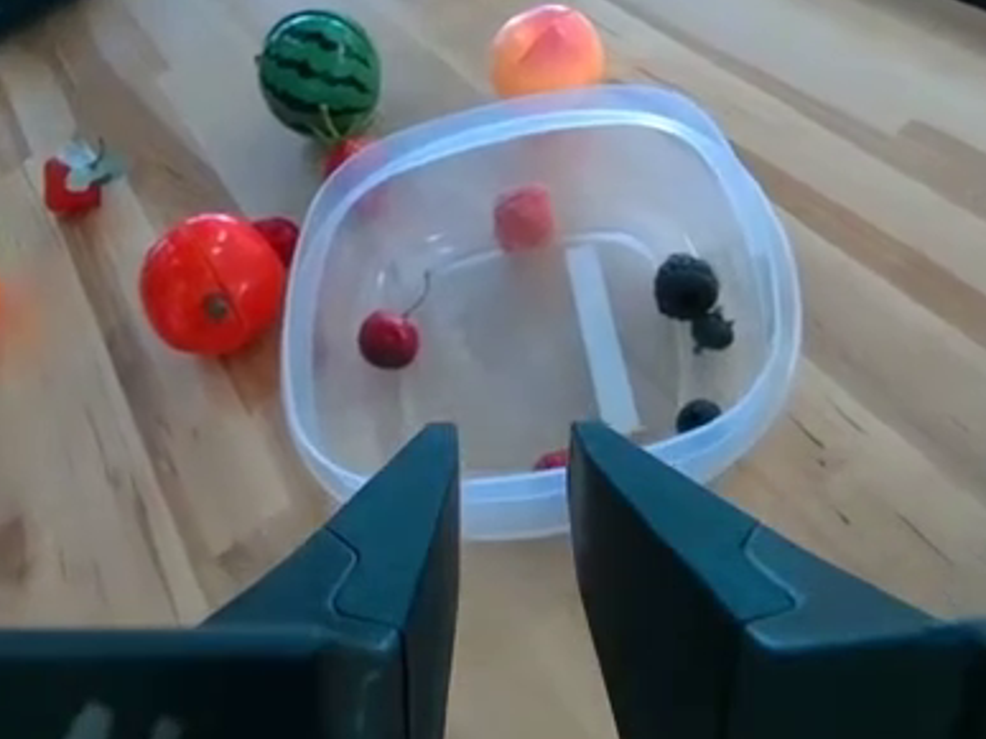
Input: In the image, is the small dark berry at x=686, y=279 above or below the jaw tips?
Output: above
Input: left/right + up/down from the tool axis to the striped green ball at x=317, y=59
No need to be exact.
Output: left: 75 millimeters and up: 31 millimeters
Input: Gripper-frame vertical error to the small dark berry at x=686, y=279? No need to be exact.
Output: down: 38 millimeters
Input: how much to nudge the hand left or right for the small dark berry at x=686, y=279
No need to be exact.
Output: right: 76 millimeters
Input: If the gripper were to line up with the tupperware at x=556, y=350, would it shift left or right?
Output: right
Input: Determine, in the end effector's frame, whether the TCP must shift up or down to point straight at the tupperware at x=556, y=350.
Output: down
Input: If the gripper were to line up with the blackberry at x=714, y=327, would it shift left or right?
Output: right
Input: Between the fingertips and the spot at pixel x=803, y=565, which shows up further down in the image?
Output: the spot at pixel x=803, y=565
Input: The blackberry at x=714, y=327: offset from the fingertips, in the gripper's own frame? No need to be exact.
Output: right: 85 millimeters, down: 54 millimeters and forward: 186 millimeters
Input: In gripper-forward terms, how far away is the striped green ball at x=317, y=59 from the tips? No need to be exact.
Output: 319 millimeters
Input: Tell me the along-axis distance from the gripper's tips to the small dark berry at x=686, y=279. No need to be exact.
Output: 194 millimeters
